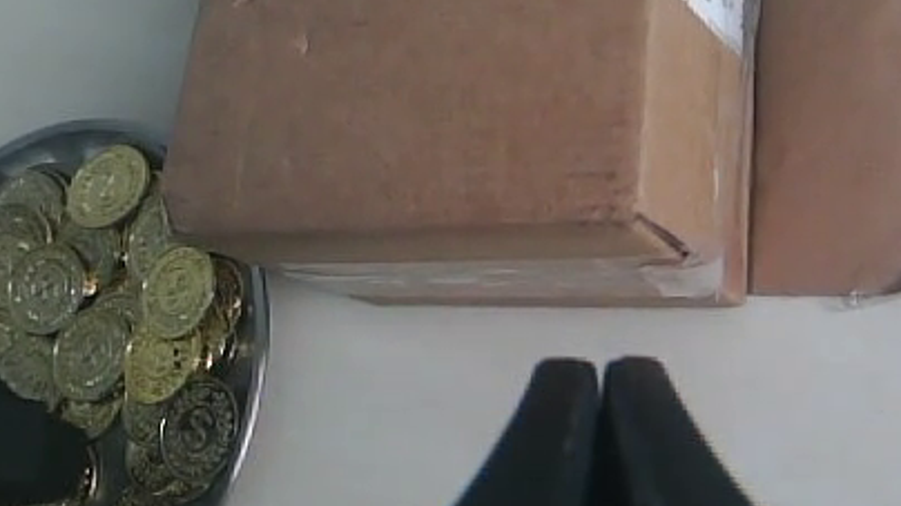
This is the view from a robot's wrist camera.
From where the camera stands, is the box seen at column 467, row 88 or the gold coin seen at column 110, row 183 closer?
the box
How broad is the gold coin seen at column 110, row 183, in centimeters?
roughly 3.4 centimeters
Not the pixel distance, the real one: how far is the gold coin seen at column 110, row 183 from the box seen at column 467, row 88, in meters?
roughly 0.218 meters
